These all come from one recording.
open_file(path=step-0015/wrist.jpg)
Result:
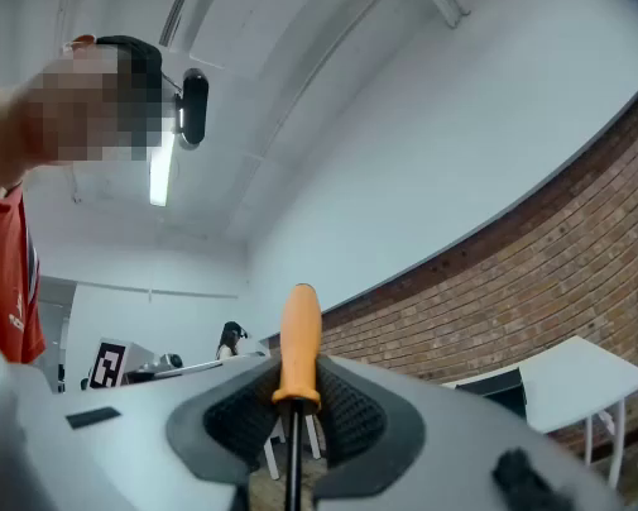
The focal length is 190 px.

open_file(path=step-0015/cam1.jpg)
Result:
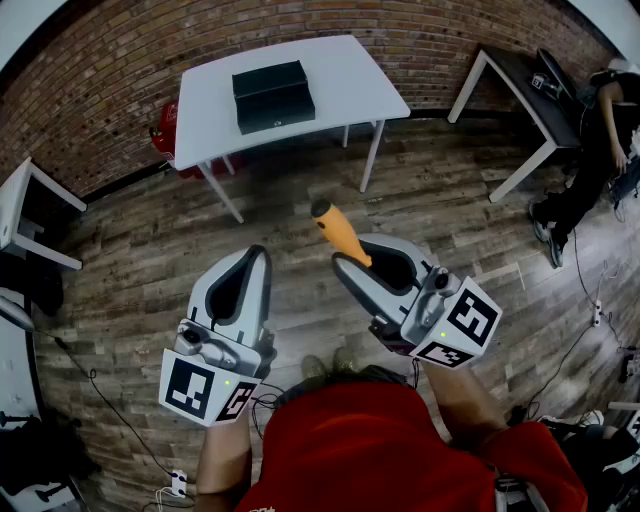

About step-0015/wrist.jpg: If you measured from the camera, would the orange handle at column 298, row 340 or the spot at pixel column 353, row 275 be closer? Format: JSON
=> {"value": "orange handle at column 298, row 340"}
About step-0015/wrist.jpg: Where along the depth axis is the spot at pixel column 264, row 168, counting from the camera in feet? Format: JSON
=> {"value_ft": 7.3}
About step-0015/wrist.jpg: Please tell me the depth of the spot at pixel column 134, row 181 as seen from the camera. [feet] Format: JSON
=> {"value_ft": 6.0}
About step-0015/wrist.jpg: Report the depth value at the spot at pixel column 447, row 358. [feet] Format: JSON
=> {"value_ft": 3.1}
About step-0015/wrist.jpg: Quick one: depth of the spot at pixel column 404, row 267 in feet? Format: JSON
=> {"value_ft": 3.8}
